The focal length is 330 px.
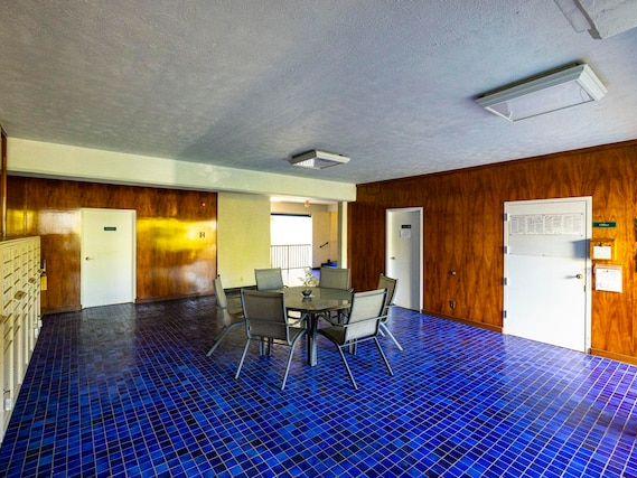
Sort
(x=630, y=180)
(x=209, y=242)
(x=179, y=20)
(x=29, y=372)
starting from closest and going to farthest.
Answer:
(x=179, y=20) < (x=29, y=372) < (x=630, y=180) < (x=209, y=242)

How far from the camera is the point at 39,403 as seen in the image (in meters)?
2.58

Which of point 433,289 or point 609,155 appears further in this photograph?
point 433,289

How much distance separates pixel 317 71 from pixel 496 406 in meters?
2.95

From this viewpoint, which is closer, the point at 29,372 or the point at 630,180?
the point at 29,372

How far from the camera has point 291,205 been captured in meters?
11.4

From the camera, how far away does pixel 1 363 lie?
6.12 ft

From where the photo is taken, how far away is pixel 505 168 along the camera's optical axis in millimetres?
4869

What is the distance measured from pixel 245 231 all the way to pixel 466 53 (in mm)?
6360

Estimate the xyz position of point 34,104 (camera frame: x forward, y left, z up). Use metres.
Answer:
(2.66, 2.39, 1.13)

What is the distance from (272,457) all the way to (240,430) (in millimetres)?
380

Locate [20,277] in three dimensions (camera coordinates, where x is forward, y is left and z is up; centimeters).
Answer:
(255, 241, -31)

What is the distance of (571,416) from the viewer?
2.69 meters

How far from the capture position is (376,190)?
22.5ft

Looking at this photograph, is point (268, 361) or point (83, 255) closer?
point (268, 361)

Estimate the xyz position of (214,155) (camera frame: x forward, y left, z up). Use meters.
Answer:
(4.37, 1.41, 1.13)

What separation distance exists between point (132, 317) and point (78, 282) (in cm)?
135

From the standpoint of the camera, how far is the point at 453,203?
550cm

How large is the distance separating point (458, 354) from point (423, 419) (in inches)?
65.2

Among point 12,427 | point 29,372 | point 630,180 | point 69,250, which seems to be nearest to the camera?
point 12,427

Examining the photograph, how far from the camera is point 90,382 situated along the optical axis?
2.97m

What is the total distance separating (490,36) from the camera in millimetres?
1795

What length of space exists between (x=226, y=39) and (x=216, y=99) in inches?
32.9
